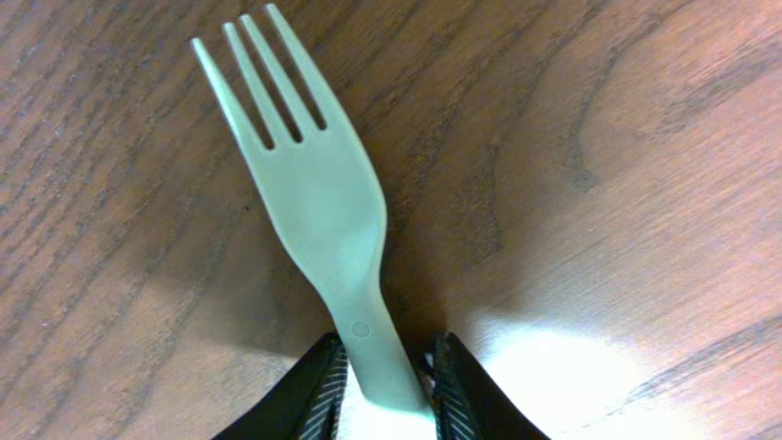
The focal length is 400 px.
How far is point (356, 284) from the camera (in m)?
0.088
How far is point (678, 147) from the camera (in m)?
0.083
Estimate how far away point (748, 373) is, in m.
0.093
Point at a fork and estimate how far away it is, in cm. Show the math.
Location: (313, 175)
Edges: (280, 239), (381, 193)
Size in the image = sqrt((381 - 280)**2 + (239 - 193)**2) = 111 px
Actual size ~ 2.5 cm
Depth = focal length * actual size / size in the image = 400 * 2.5 / 111 = 9.0 cm
